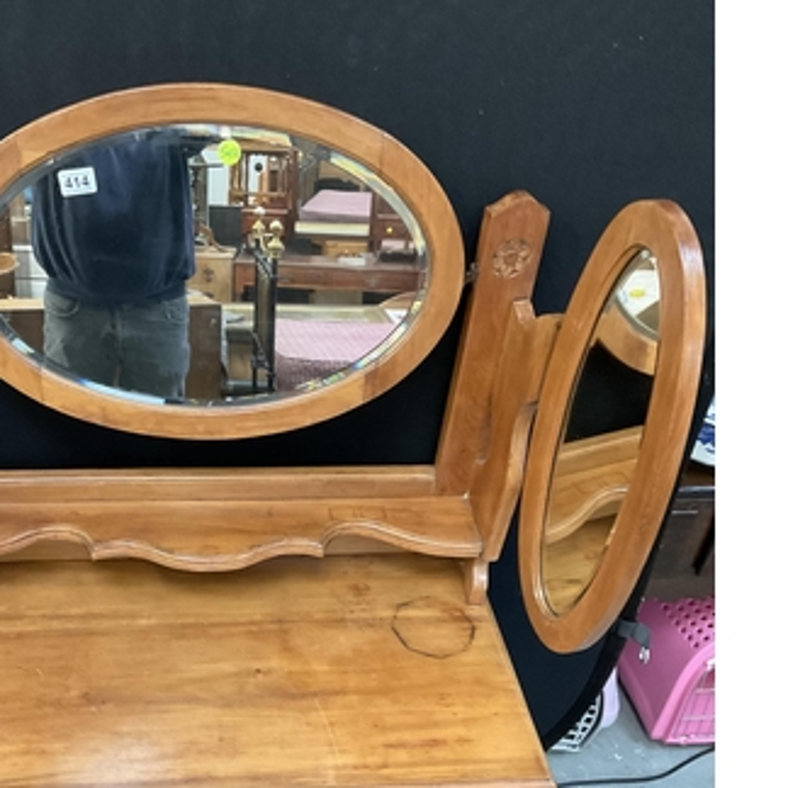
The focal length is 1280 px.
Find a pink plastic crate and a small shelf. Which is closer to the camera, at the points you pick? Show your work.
Pink plastic crate: pixel (674, 672), depth ≈ 251.8 cm
Small shelf: pixel (195, 531), depth ≈ 181.9 cm
Compare the depths: 181.9 < 251.8
Answer: small shelf
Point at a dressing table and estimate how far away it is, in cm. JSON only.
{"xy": [227, 611], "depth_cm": 184.5}
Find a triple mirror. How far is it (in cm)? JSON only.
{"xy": [288, 341], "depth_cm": 173.5}
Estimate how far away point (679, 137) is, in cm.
169.2
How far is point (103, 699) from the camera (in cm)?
170.5
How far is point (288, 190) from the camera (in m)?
1.621
